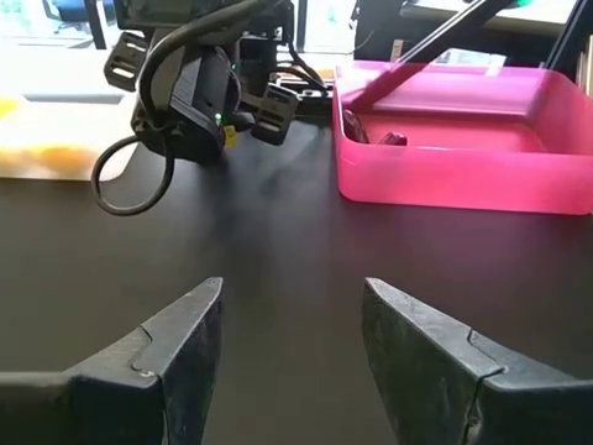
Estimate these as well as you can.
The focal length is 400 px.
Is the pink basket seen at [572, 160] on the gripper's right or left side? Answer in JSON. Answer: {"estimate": "right"}
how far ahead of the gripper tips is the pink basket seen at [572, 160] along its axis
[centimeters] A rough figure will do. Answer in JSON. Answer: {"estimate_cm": 22}
